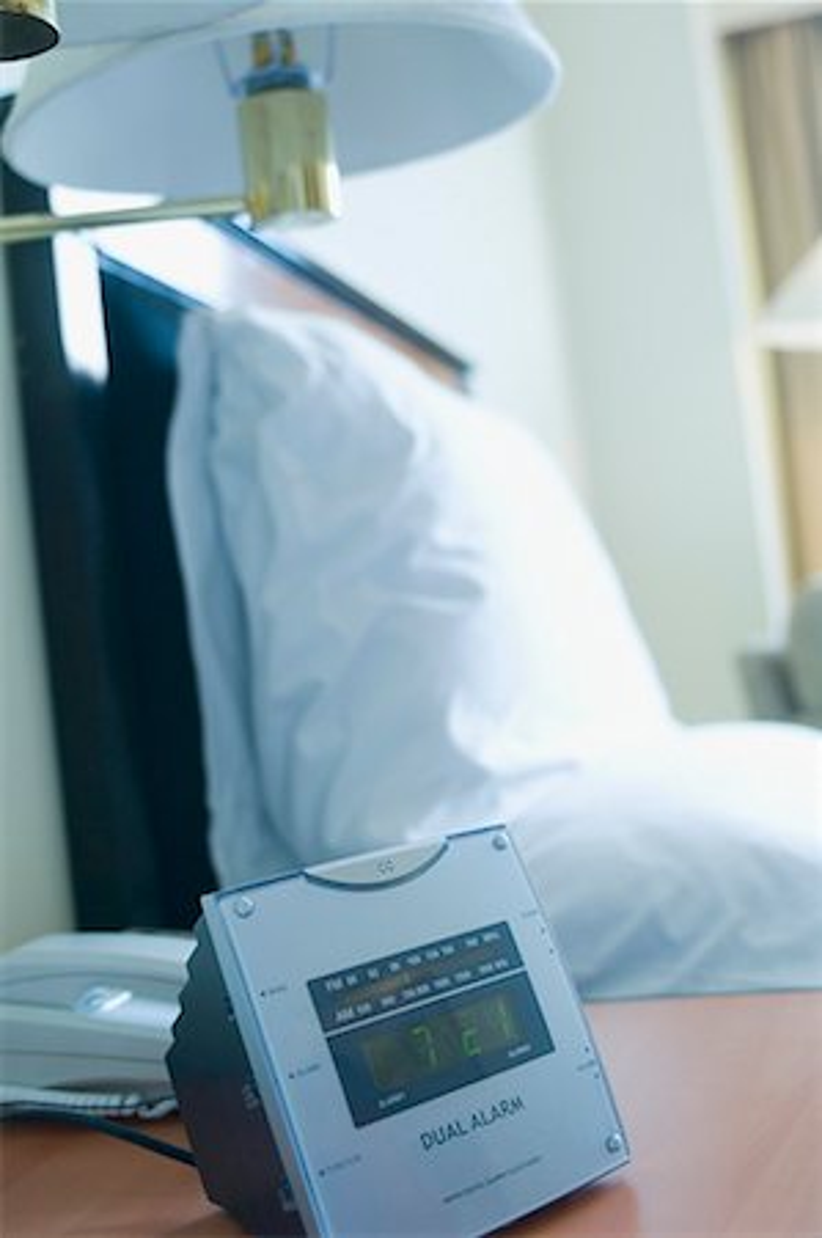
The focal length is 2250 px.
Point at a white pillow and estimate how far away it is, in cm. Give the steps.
Position in the image: (389, 595)
Opposite edges: (262, 315), (482, 821)
Size in pixels = √((482 - 262)² + (821 - 315)²) = 552 px
Actual size ≈ 39.2 cm
Distance = focal length × actual size / size in pixels = 2250 × 39.2 / 552 = 159.8 cm
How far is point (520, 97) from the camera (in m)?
1.433
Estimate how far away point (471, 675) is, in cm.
160.1
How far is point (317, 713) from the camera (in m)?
1.555
